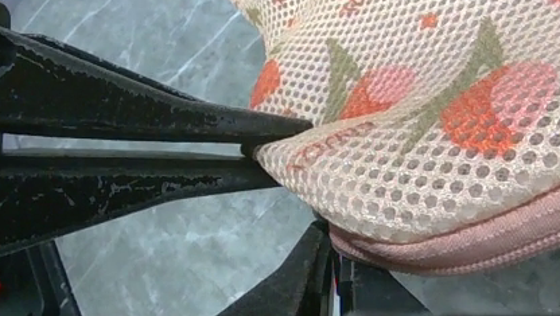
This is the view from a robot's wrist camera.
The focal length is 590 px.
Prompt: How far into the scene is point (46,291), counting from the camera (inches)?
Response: 15.5 inches

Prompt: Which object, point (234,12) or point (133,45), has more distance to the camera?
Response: point (133,45)

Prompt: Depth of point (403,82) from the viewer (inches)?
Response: 5.4 inches

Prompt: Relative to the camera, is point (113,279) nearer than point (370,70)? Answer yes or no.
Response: no

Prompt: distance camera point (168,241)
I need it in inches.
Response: 13.1 inches

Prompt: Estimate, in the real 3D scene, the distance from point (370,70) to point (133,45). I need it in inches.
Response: 12.5 inches

